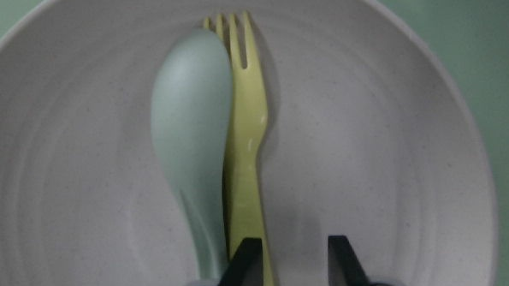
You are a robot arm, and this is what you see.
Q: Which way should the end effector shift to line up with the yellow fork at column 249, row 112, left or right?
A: left
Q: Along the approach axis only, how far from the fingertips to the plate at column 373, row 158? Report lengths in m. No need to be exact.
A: roughly 0.01 m
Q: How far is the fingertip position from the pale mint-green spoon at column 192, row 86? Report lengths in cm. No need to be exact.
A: roughly 8 cm
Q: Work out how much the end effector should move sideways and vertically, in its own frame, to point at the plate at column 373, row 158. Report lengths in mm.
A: 34 mm to the right, 40 mm up
